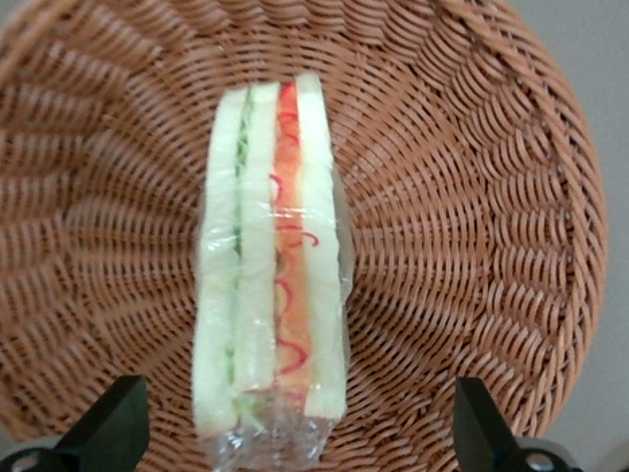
### What is the distance between the round reddish-brown wicker basket at (475, 158) and the plastic-wrapped sandwich at (269, 273), measured point to point, in cm? A rough figure will do.
14

### What is the distance between point (296, 3) and point (74, 104), measured point to point, in cm? A rough figure will do.
11

### What is the distance between point (476, 201) and point (73, 65), measured point to point, in cm? A rough figure will do.
20

### What is the distance between point (335, 417) and point (485, 406), measured point to point, in cm? A rough figure will do.
5

### Depth-wise, point (73, 65) or the plastic-wrapped sandwich at (269, 273): which comes first?
plastic-wrapped sandwich at (269, 273)

### Which is closest to the camera between point (335, 417) and point (74, 104)?
point (335, 417)

